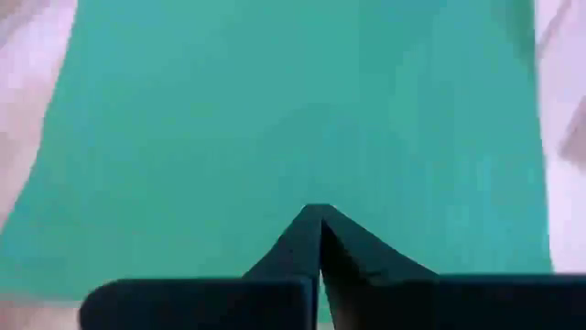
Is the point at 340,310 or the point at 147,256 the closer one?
the point at 340,310

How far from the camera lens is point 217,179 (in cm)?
18.4

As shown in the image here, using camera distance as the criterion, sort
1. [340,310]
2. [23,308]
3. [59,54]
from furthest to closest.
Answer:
[59,54]
[23,308]
[340,310]

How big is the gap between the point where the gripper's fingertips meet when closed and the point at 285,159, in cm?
8.3

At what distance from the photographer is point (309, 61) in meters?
0.201

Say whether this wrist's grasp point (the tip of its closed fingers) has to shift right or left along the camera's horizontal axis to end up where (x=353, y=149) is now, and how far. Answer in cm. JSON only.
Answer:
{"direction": "right", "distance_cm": 2.7}

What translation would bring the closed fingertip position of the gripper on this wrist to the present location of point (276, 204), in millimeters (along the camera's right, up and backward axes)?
(-21, -4, -72)

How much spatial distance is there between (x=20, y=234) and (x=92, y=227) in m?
0.042

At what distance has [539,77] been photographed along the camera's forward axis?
0.669ft

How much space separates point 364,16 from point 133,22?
16.1cm

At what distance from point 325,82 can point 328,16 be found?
5.0 cm

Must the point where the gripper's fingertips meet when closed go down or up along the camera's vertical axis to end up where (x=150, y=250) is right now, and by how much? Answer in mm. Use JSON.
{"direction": "down", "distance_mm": 30}

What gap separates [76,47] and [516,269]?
1.036ft

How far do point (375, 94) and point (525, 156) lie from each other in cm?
10.5

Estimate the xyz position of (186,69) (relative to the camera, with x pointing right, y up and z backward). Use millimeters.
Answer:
(-73, 66, -197)

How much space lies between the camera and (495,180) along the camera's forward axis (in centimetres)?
18.9

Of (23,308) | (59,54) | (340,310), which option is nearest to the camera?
(340,310)

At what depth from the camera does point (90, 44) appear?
198 mm

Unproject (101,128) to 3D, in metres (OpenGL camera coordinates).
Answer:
(-0.123, 0.025, -0.187)

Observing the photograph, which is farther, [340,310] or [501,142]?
[501,142]

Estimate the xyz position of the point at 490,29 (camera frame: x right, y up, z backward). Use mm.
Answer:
(140, 99, -210)

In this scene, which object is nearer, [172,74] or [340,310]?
[340,310]

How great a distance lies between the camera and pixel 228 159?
0.186 meters

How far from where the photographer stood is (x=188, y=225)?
178 millimetres

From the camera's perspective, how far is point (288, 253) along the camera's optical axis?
0.224ft

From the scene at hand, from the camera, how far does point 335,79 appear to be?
19.9 centimetres

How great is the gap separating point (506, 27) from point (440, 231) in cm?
15.6
